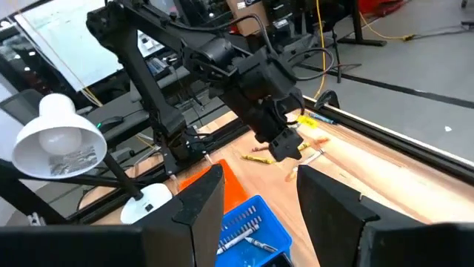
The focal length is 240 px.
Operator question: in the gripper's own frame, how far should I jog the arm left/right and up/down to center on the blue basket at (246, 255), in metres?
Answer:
left by 0.003 m, down by 0.271 m
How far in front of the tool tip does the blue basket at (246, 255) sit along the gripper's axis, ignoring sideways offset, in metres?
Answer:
0.203 m
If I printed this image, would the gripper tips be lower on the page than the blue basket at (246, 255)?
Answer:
no
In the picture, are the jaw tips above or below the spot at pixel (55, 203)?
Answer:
above
